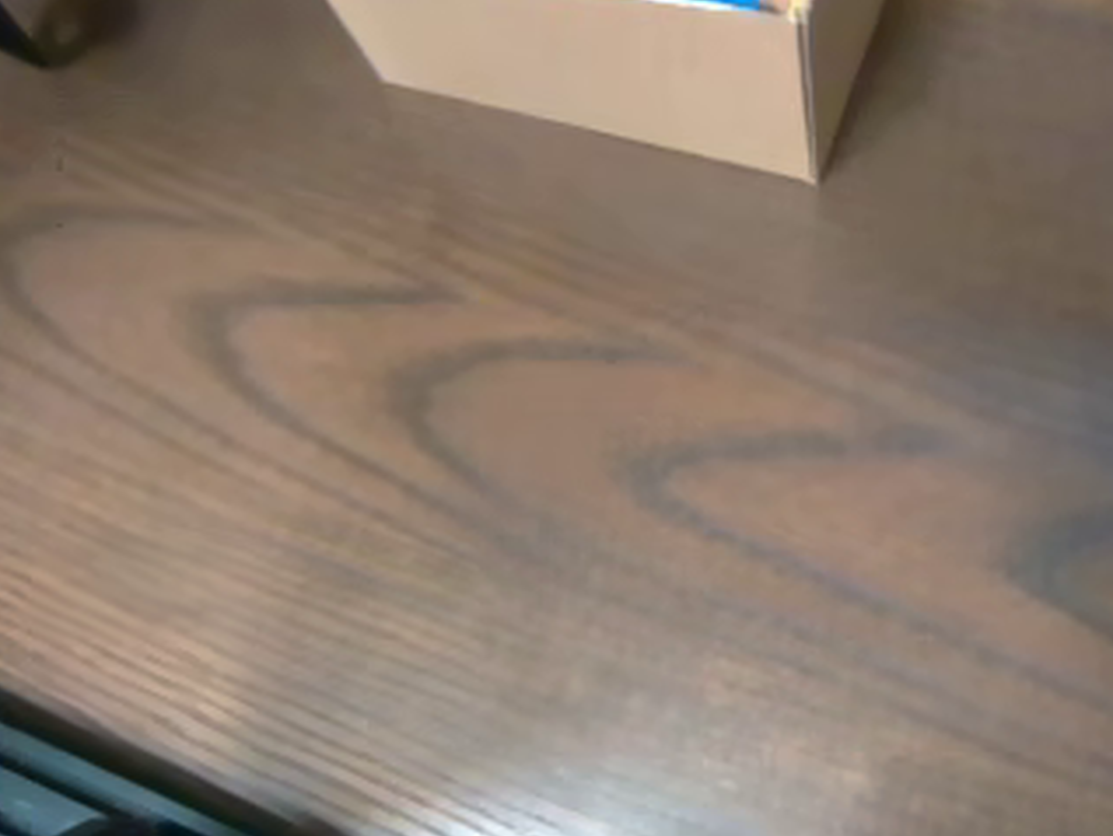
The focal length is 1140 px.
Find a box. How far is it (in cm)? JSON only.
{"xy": [708, 82], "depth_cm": 38.9}
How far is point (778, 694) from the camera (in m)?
0.383
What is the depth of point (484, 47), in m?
0.415
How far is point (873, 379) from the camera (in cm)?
40.9
